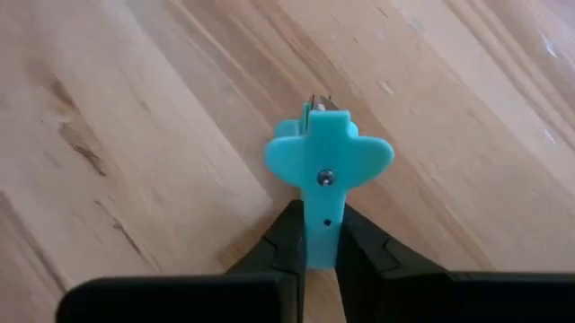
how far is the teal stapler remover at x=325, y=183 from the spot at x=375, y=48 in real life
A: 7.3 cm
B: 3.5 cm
A: 7.3 cm

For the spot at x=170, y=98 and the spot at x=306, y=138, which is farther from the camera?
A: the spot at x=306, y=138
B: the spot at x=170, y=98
B: the spot at x=170, y=98

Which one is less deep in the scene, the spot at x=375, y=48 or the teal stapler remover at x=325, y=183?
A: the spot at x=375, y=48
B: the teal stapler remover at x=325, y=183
B: the teal stapler remover at x=325, y=183

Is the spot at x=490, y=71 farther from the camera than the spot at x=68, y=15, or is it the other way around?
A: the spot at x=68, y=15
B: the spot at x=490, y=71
A: the spot at x=68, y=15

